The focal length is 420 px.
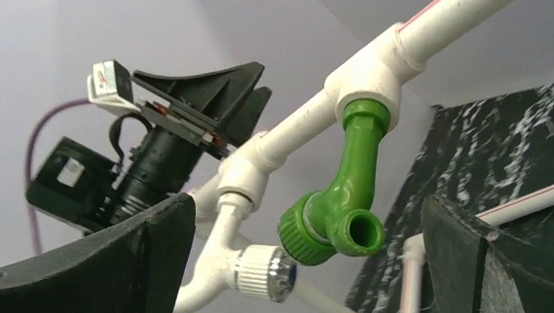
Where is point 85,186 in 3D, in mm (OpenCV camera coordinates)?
(-173, 27, 409)

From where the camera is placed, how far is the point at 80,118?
0.69 metres

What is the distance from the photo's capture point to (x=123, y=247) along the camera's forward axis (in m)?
0.10

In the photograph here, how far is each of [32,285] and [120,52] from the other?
0.71 m

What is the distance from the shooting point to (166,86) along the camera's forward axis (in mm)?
413

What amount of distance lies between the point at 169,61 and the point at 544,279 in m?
0.75

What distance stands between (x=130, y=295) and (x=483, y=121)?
0.79 m

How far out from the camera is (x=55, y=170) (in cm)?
40.1

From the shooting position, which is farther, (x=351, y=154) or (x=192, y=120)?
(x=192, y=120)

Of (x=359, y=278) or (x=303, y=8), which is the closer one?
(x=359, y=278)

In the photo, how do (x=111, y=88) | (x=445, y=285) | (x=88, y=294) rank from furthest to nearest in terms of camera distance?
(x=111, y=88) → (x=445, y=285) → (x=88, y=294)

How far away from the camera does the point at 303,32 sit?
85.9 centimetres

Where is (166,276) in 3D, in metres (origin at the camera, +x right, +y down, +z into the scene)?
(-0.031, 0.035, 0.127)

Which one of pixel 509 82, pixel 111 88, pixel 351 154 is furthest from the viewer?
pixel 509 82

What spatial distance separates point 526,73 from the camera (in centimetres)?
70.4

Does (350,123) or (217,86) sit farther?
(217,86)

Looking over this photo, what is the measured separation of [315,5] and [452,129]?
38.4 cm

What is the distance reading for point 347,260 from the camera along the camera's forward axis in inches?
32.00

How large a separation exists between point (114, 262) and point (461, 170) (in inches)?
28.86

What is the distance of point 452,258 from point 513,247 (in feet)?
0.07

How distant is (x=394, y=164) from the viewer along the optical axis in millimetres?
892

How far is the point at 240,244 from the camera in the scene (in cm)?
31.5

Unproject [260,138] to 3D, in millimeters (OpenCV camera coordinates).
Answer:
(-12, -15, 348)
